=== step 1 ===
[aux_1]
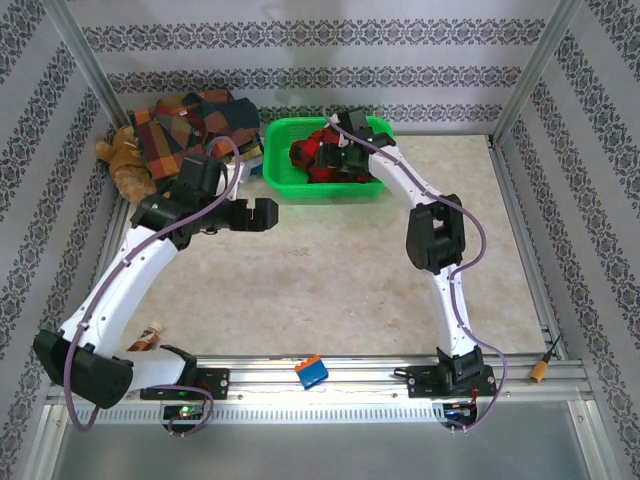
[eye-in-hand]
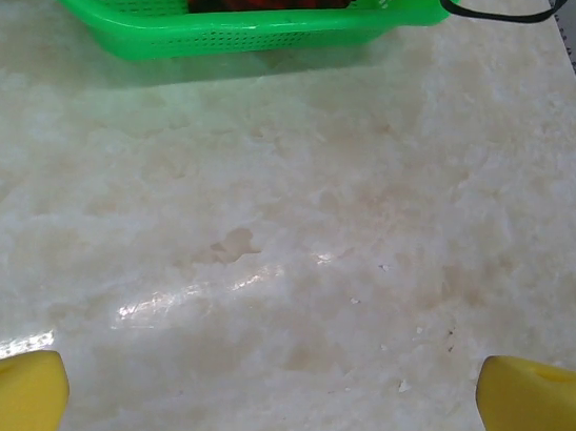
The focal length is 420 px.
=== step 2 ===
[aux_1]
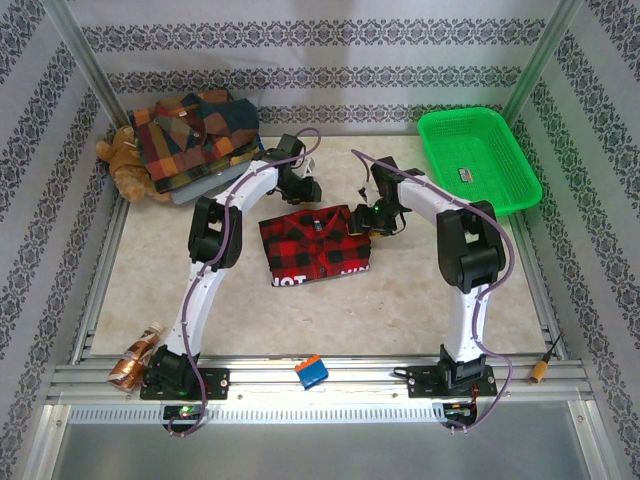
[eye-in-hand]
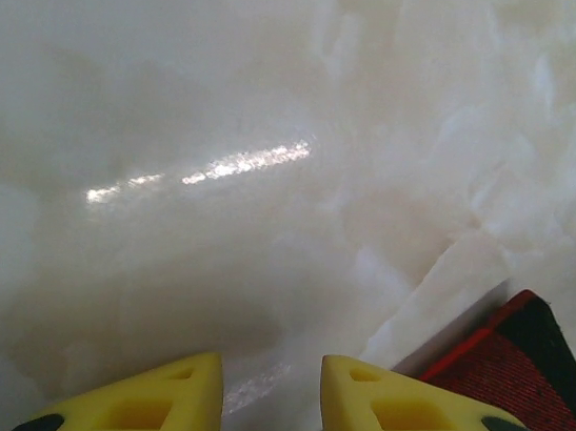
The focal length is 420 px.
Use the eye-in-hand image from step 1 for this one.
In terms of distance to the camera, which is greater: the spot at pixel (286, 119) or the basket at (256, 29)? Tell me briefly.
That's the spot at pixel (286, 119).
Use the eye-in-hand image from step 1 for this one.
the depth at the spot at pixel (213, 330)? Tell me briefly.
That's 33.9 cm.
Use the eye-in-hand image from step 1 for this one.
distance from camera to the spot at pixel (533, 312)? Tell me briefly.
Roughly 49.7 cm from the viewpoint.
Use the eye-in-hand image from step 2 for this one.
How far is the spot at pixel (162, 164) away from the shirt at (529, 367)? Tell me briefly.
It comes to 11.7 cm.
